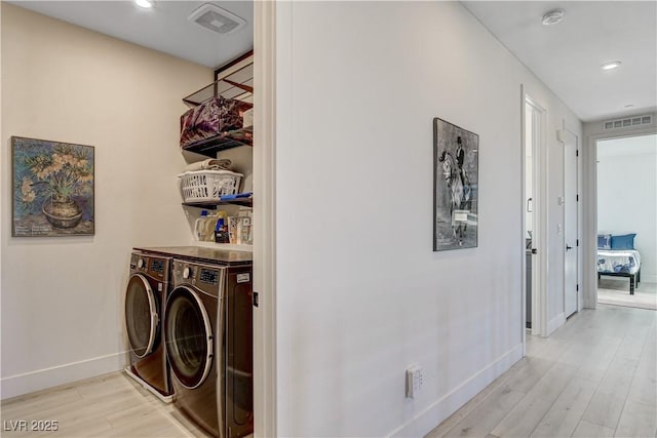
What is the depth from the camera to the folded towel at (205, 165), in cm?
270.3
